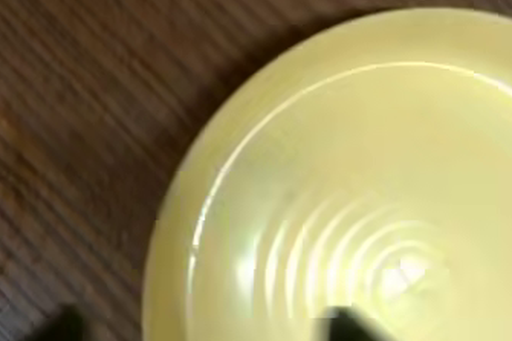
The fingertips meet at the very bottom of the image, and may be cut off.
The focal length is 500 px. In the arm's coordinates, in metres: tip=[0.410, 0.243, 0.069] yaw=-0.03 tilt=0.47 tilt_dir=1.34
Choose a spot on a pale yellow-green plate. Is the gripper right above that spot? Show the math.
Pale yellow-green plate: at (405, 214)
Where the gripper would land: (184, 265)
Error right in the picture ≈ 0.071 m
Error up in the picture ≈ 0.016 m
Picture right, in the arm's axes = (cos(yaw), sin(yaw)) = (cos(-0.03), sin(-0.03)) = (1.000, -0.030)
Picture up, in the arm's axes = (-sin(yaw), cos(yaw)) = (0.030, 1.000)
Move = error right · picture right + error up · picture up = 0.071 · (1.000, -0.030) + 0.016 · (0.030, 1.000) = (0.071, 0.014) m
Target = tip + move = (0.410, 0.243) + (0.071, 0.014) = (0.481, 0.257) m
Length of the move = √(0.071² + 0.014²) = 0.072 m
Lined up (within 0.02 m)? 0.072 ≥ 0.02, so no
